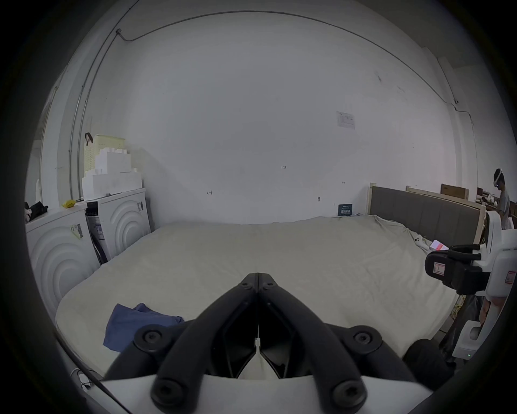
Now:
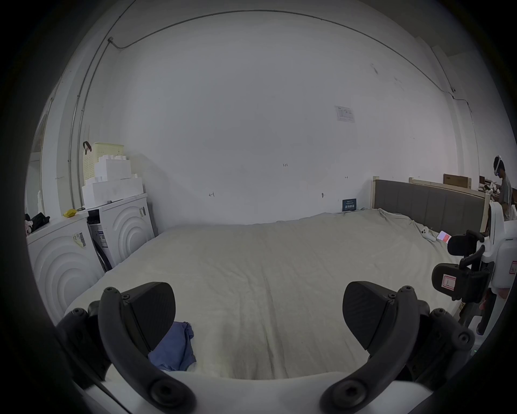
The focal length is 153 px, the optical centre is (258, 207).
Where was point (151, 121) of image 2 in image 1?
[153, 116]
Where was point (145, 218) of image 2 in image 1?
[142, 213]
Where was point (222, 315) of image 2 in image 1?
hidden
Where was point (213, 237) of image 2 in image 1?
[209, 235]
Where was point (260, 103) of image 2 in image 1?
[263, 105]
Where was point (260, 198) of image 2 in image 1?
[257, 199]
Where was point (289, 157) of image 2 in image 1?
[288, 160]
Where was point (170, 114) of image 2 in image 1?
[173, 111]
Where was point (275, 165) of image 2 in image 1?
[273, 166]
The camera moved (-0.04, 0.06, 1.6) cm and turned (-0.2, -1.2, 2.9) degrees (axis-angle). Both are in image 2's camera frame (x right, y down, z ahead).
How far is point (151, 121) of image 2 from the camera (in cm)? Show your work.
Match in image 1: (153, 116)
Lens distortion: too large to triangulate
Estimated depth ≈ 108.7 cm
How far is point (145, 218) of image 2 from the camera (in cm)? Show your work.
Match in image 1: (142, 213)
Lens distortion: too large to triangulate
Estimated depth ≈ 107.0 cm
